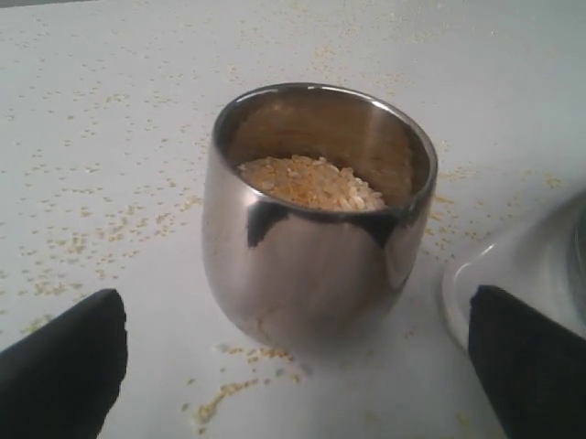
the small steel cup located at (304, 278) distance from viewpoint	5 inches
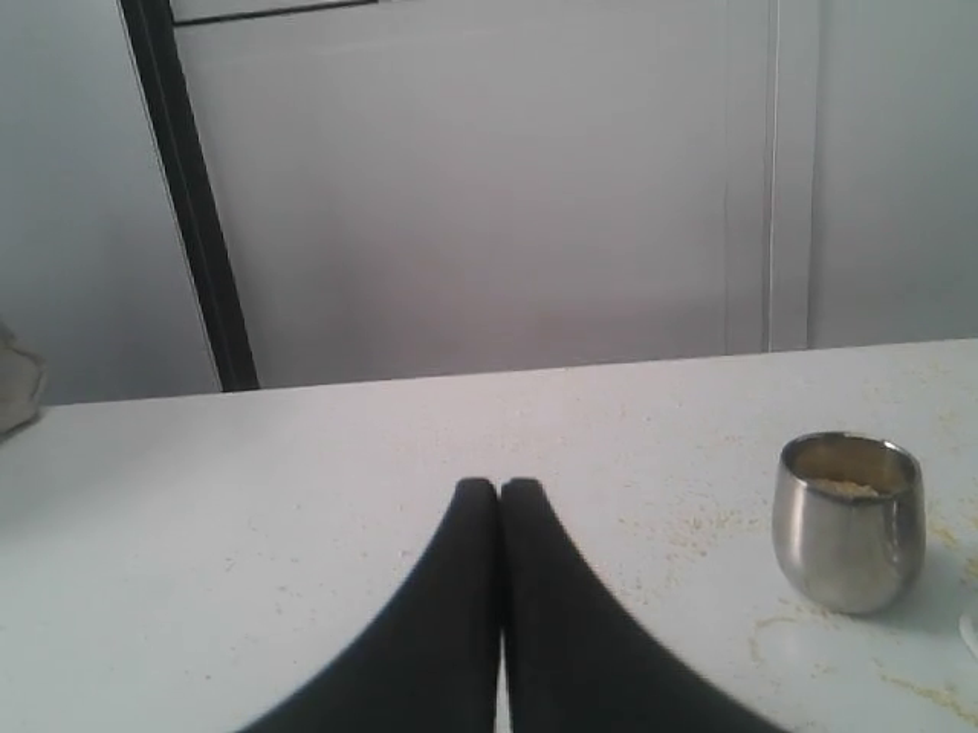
the small steel cup located at (847, 526) distance from viewpoint	15 inches
